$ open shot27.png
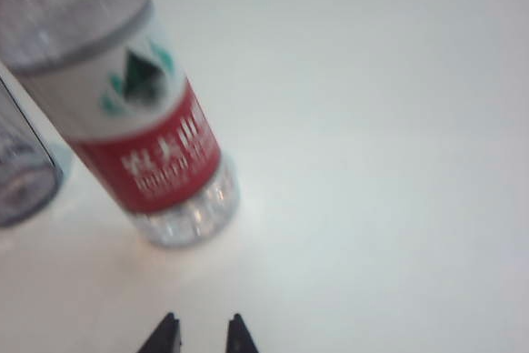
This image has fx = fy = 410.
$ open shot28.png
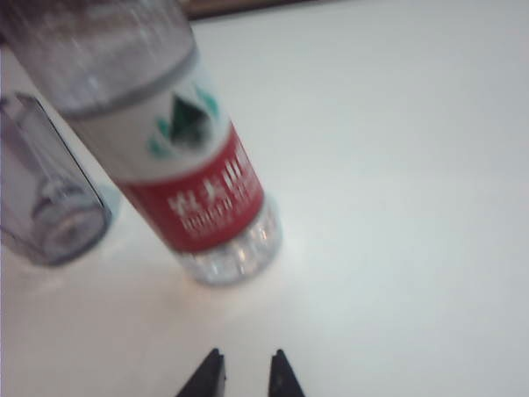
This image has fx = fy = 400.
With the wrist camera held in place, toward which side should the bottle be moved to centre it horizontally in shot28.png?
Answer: right
